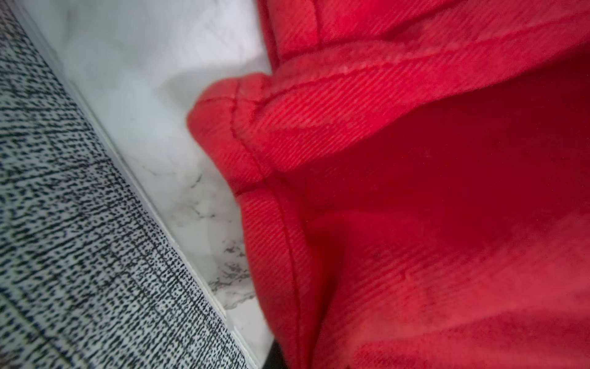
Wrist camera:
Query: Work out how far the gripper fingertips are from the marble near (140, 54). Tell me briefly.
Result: The Euclidean distance from the gripper fingertips to the marble near (140, 54) is 11.5 centimeters.
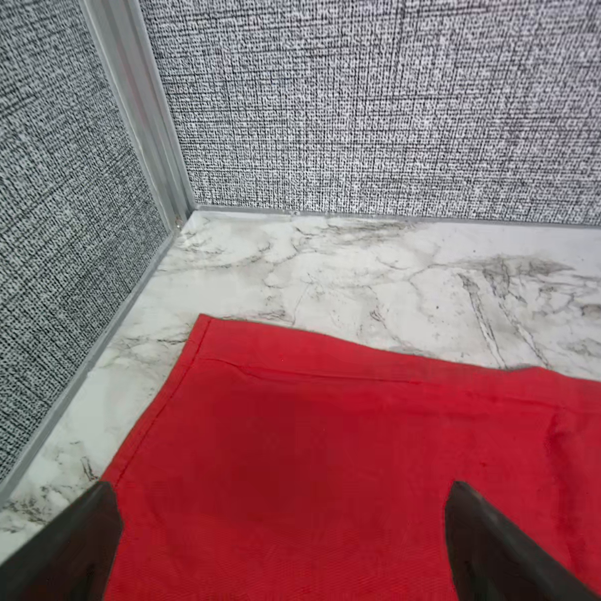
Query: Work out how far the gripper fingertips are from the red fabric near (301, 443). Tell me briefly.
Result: The Euclidean distance from the gripper fingertips to the red fabric near (301, 443) is 15.1 centimeters.
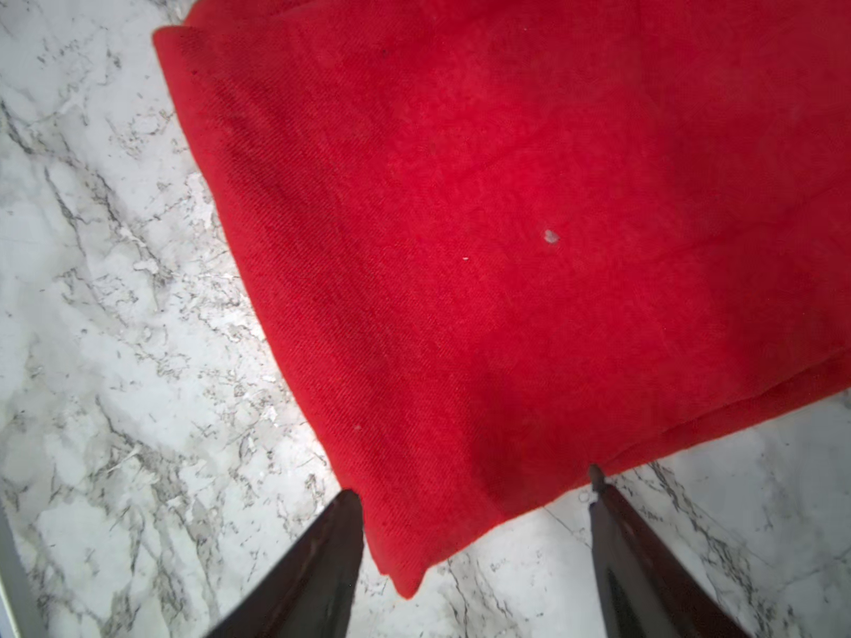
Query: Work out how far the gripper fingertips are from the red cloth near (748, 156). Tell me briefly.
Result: The Euclidean distance from the gripper fingertips to the red cloth near (748, 156) is 16.9 centimeters.
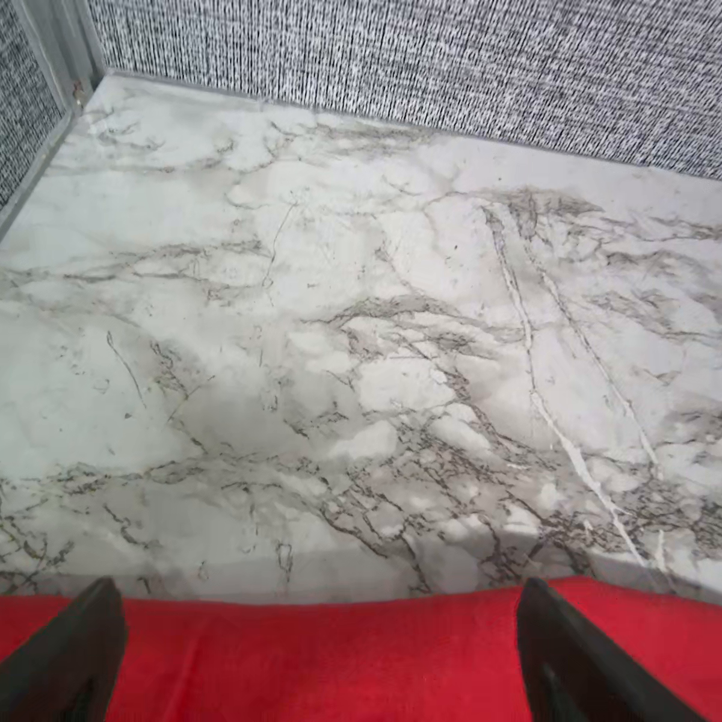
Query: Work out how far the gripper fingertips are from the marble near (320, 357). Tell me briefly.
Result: The Euclidean distance from the gripper fingertips to the marble near (320, 357) is 15.7 centimeters.
